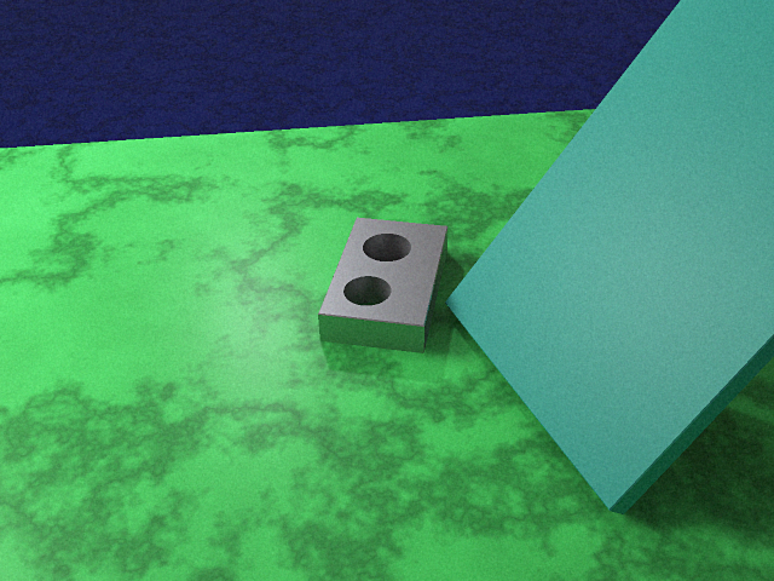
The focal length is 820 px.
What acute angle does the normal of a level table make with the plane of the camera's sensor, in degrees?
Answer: about 38°
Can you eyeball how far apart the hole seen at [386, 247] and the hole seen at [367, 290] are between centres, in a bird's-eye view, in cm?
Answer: about 3.6cm
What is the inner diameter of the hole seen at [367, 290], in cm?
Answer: about 2.2cm
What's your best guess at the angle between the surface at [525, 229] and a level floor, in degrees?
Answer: about 50°
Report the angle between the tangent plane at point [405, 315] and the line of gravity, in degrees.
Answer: about 90°
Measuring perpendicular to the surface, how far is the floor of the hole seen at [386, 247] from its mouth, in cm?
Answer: about 1.4cm
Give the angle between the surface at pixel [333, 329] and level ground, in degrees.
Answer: about 90°
